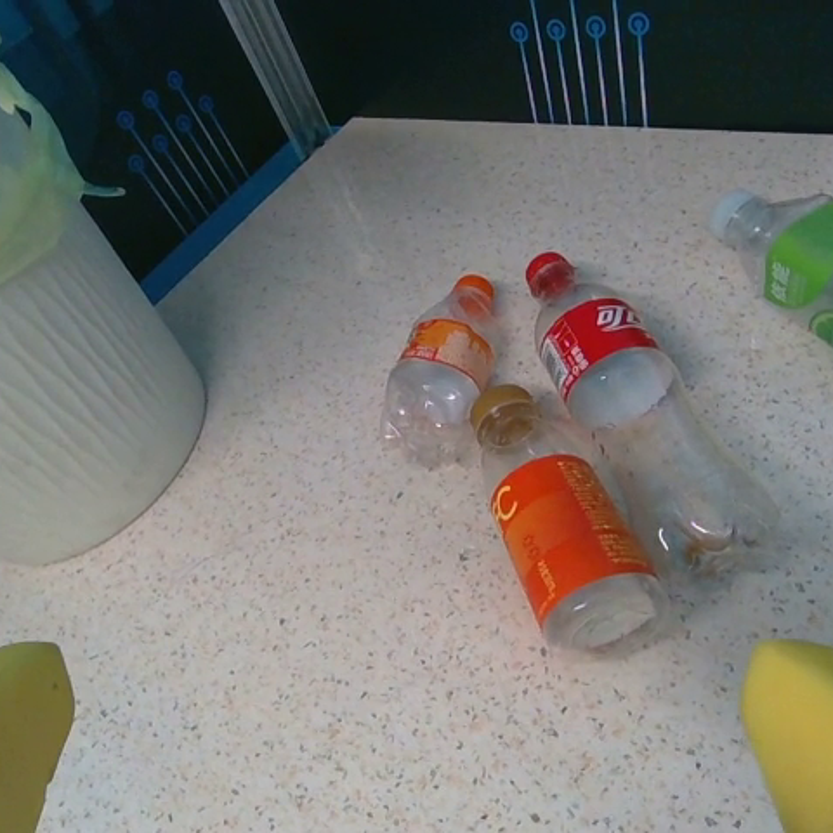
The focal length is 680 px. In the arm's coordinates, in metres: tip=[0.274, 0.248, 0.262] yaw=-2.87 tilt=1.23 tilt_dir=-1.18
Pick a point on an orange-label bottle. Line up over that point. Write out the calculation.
Orange-label bottle: pixel (564, 540)
Where the gripper would land: below the picture
Offset right in the picture ≈ 0.015 m
Offset up in the picture ≈ 0.132 m
Picture right, in the arm's axes = (cos(yaw), sin(yaw)) = (cos(-2.87), sin(-2.87)) = (-0.963, -0.268)
Picture up, in the arm's axes = (-sin(yaw), cos(yaw)) = (0.268, -0.963)
Move = offset right × picture right + offset up × picture up = 0.015 × (-0.963, -0.268) + 0.132 × (0.268, -0.963) = (0.021, -0.131) m
Goal = tip + move = (0.274, 0.248) + (0.021, -0.131) = (0.295, 0.117) m
Length of the move = √(0.021² + (-0.131)²) = 0.133 m
Lined up already (within 0.02 m)? 0.133 ≥ 0.02, so no
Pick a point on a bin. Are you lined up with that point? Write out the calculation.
Bin: pixel (11, 400)
Where the gripper would land: below the picture
Offset right in the picture ≈ -0.279 m
Offset up in the picture ≈ 0.247 m
Picture right, in the arm's axes = (cos(yaw), sin(yaw)) = (cos(-2.87), sin(-2.87)) = (-0.963, -0.268)
Picture up, in the arm's axes = (-sin(yaw), cos(yaw)) = (0.268, -0.963)
Move = offset right × picture right + offset up × picture up = -0.279 × (-0.963, -0.268) + 0.247 × (0.268, -0.963) = (0.335, -0.163) m
Goal = tip + move = (0.274, 0.248) + (0.335, -0.163) = (0.609, 0.085) m
Length of the move = √(0.335² + (-0.163)²) = 0.373 m
Lined up (within 0.02 m)? 0.373 ≥ 0.02, so no
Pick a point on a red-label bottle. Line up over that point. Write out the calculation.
Red-label bottle: pixel (616, 372)
Where the gripper would land: below the picture
Offset right in the picture ≈ 0.059 m
Offset up in the picture ≈ 0.226 m
Picture right, in the arm's axes = (cos(yaw), sin(yaw)) = (cos(-2.87), sin(-2.87)) = (-0.963, -0.268)
Picture up, in the arm's axes = (-sin(yaw), cos(yaw)) = (0.268, -0.963)
Move = offset right × picture right + offset up × picture up = 0.059 × (-0.963, -0.268) + 0.226 × (0.268, -0.963) = (0.004, -0.233) m
Goal = tip + move = (0.274, 0.248) + (0.004, -0.233) = (0.278, 0.015) m
Length of the move = √(0.004² + (-0.233)²) = 0.233 m
Lined up already (within 0.02 m)? 0.233 ≥ 0.02, so no
